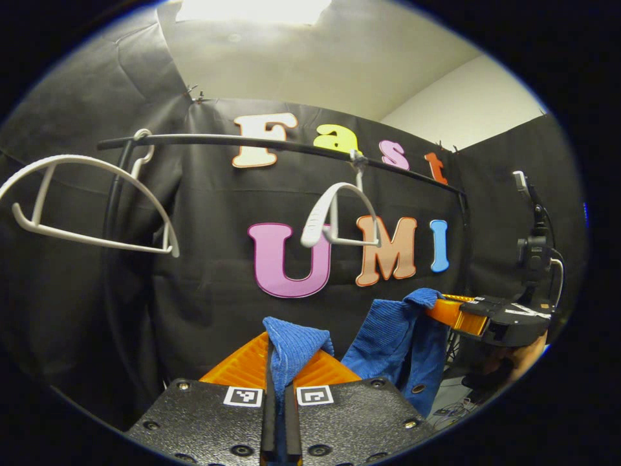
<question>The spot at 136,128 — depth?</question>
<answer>It's about 33.2 cm away.</answer>
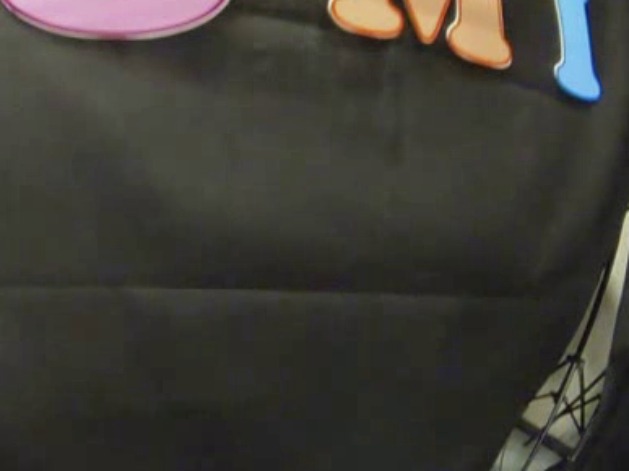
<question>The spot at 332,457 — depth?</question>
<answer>It's about 69.8 cm away.</answer>
